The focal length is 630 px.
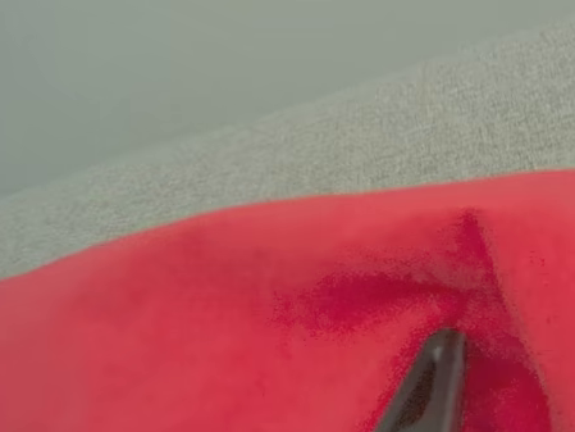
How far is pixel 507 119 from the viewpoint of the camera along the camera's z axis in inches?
7.70

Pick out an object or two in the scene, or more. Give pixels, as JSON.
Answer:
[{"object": "red garment", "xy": [167, 413]}]

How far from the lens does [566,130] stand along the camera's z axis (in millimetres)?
185

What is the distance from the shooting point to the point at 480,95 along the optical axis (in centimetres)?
20.7

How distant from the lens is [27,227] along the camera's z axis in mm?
249

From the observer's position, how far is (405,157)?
202 mm

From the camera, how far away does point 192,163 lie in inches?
9.27

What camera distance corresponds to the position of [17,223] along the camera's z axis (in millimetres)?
253

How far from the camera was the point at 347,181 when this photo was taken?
0.203 m
